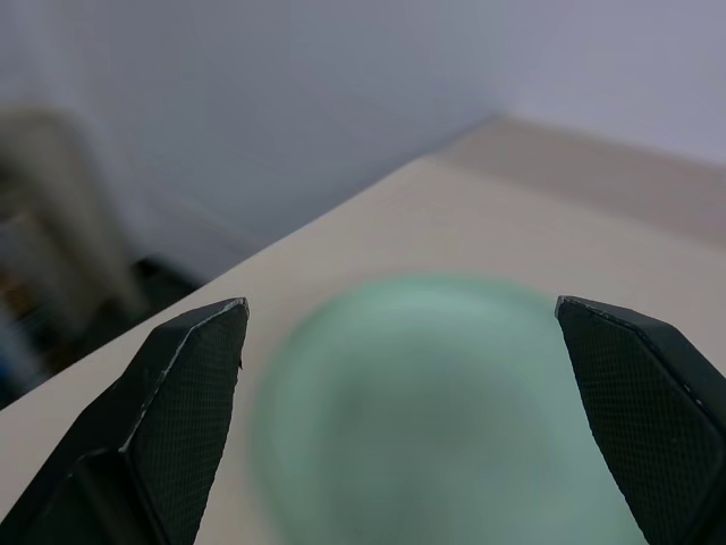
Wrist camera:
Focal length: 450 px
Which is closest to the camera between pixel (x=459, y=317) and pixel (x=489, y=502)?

pixel (x=489, y=502)

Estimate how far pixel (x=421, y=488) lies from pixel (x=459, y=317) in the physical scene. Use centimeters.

10.7

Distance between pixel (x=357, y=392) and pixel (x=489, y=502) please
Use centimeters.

7.5

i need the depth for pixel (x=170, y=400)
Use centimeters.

6.6

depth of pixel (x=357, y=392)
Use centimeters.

21.9

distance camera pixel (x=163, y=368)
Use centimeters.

6.7

